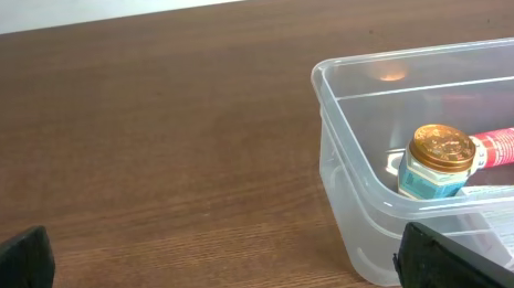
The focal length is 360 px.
### Is the container at (479, 87) beyond where the jaws end up after a 32 centimetres advance along their pointing direction?
No

### I need to center on the container at (479, 87). Shift left or right?
Right

